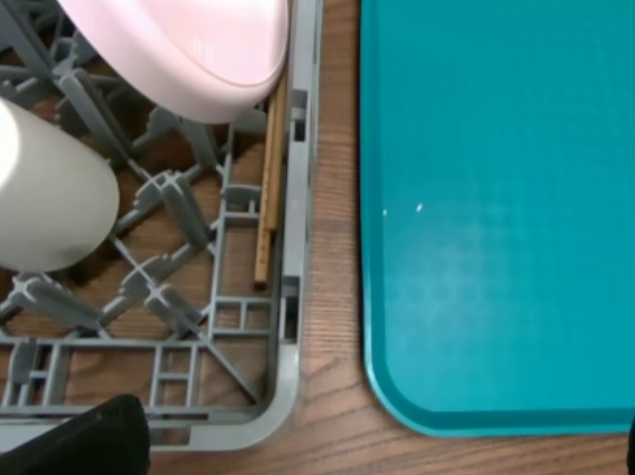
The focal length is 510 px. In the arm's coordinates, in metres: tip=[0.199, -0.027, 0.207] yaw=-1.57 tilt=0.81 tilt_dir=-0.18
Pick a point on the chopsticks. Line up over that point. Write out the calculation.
Chopsticks: pixel (269, 166)
Going straight down, the gripper lands at: (317, 420)
Error right in the picture ≈ -0.040 m
Error up in the picture ≈ 0.149 m
Picture right, in the arm's axes = (cos(yaw), sin(yaw)) = (cos(-1.57), sin(-1.57)) = (0.001, -1.000)
Picture up, in the arm's axes = (-sin(yaw), cos(yaw)) = (1.000, 0.001)
Move = error right × picture right + error up × picture up = -0.040 × (0.001, -1.000) + 0.149 × (1.000, 0.001) = (0.149, 0.040) m
New position = tip + move = (0.199, -0.027) + (0.149, 0.040) = (0.348, 0.013) m
Length of the move = √(0.149² + 0.040²) = 0.154 m
Lined up to begin with (within 0.02 m)? 0.154 ≥ 0.02, so no
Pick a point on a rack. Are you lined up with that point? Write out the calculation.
Rack: pixel (281, 384)
Going straight down, the gripper lands at: (317, 420)
Error right in the picture ≈ -0.021 m
Error up in the picture ≈ 0.014 m
Picture right, in the arm's axes = (cos(yaw), sin(yaw)) = (cos(-1.57), sin(-1.57)) = (0.001, -1.000)
Picture up, in the arm's axes = (-sin(yaw), cos(yaw)) = (1.000, 0.001)
Move = error right × picture right + error up × picture up = -0.021 × (0.001, -1.000) + 0.014 × (1.000, 0.001) = (0.014, 0.021) m
New position = tip + move = (0.199, -0.027) + (0.014, 0.021) = (0.213, -0.006) m
Length of the move = √(0.014² + 0.021²) = 0.025 m
Lined up (within 0.02 m)? 0.025 ≥ 0.02, so no
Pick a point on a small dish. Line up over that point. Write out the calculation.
Small dish: pixel (211, 34)
Going straight down, the gripper lands at: (317, 420)
Error right in the picture ≈ -0.068 m
Error up in the picture ≈ 0.178 m
Picture right, in the arm's axes = (cos(yaw), sin(yaw)) = (cos(-1.57), sin(-1.57)) = (0.001, -1.000)
Picture up, in the arm's axes = (-sin(yaw), cos(yaw)) = (1.000, 0.001)
Move = error right × picture right + error up × picture up = -0.068 × (0.001, -1.000) + 0.178 × (1.000, 0.001) = (0.178, 0.068) m
New position = tip + move = (0.199, -0.027) + (0.178, 0.068) = (0.377, 0.041) m
Length of the move = √(0.178² + 0.068²) = 0.191 m
Lined up to begin with (within 0.02 m)? 0.191 ≥ 0.02, so no
